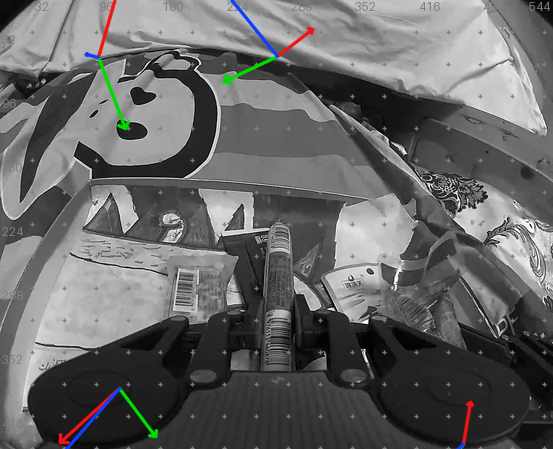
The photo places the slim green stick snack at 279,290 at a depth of 14.0cm.
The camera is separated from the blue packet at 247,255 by 21.1cm.
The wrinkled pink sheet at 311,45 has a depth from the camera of 39.5cm.
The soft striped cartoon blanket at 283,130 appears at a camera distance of 33.6cm.
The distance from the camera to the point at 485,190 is 30.9cm.
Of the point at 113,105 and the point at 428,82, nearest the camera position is the point at 113,105.
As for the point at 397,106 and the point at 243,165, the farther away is the point at 397,106.
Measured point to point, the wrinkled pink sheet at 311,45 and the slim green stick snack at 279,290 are 48.9cm apart.
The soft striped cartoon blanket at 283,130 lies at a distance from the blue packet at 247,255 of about 21.0cm.
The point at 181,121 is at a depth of 29.9cm.
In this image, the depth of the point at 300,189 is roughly 25.6cm.
